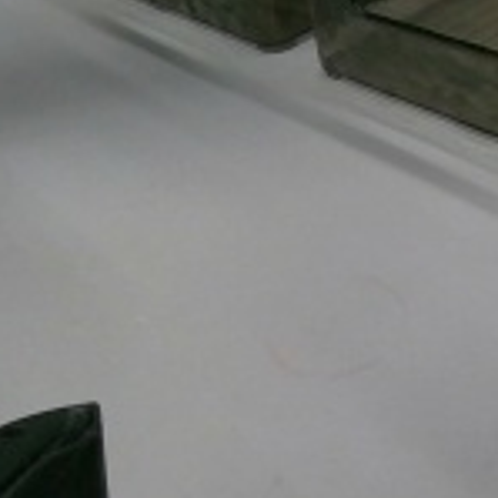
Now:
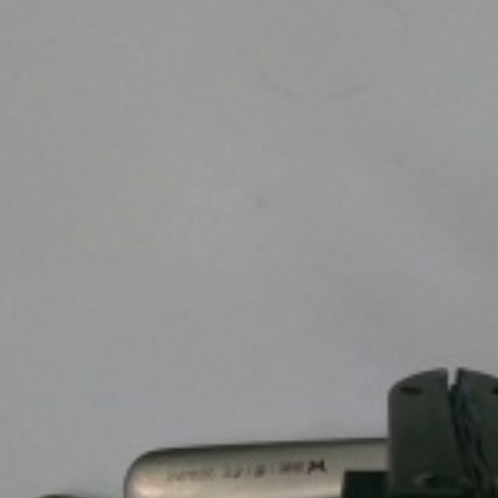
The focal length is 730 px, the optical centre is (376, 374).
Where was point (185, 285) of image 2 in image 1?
out of view
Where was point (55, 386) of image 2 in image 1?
out of view
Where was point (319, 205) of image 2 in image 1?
[333, 483]
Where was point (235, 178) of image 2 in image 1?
[251, 456]
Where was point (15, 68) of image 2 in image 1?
[38, 346]
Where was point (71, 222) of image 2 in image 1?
out of view
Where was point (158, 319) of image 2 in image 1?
out of view
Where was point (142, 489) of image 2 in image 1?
out of view
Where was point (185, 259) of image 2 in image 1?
out of view
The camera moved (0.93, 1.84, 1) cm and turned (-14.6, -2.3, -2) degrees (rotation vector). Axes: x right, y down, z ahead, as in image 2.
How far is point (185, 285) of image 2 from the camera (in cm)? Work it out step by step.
Match in image 1: out of view, so can't triangulate
Depth by eye ≈ 15.4 cm
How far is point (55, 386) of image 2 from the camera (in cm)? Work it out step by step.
Match in image 1: out of view, so can't triangulate
Depth by eye ≈ 14.7 cm
